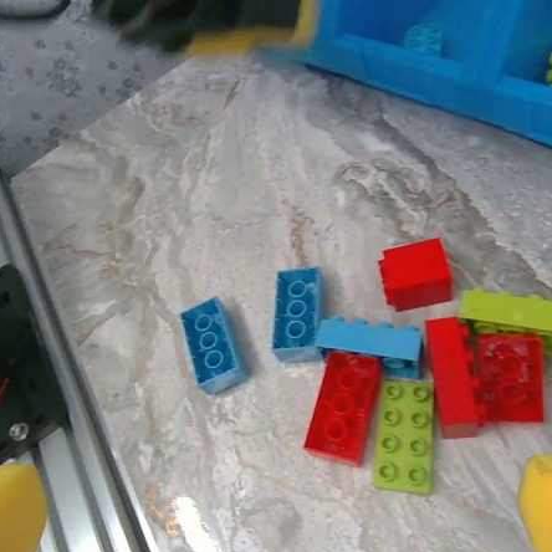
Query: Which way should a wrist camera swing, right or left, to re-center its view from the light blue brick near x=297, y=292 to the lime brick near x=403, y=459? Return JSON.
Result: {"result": "right"}
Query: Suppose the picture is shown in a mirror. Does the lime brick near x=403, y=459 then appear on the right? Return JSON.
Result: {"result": "no"}
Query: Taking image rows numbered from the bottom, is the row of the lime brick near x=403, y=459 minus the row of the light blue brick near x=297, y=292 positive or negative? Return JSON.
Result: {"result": "negative"}
